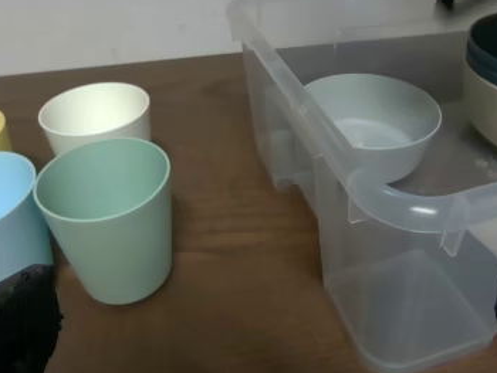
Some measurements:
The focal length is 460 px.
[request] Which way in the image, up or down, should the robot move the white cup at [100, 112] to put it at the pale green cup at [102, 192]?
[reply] Down
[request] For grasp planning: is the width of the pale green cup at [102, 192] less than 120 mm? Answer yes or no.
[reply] Yes
